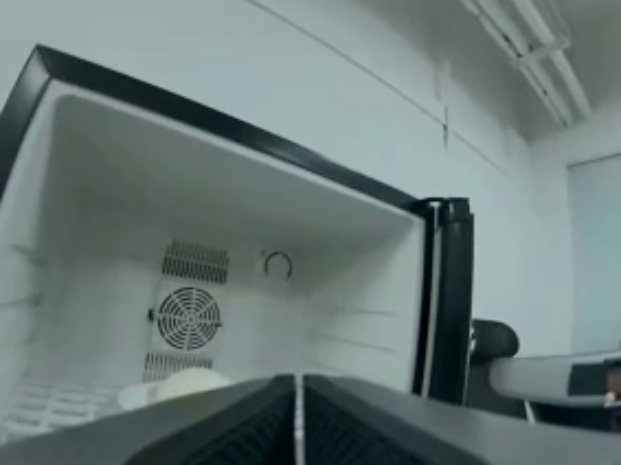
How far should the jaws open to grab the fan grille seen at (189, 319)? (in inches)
about 3.2 inches
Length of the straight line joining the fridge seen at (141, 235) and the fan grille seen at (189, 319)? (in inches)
about 4.7 inches
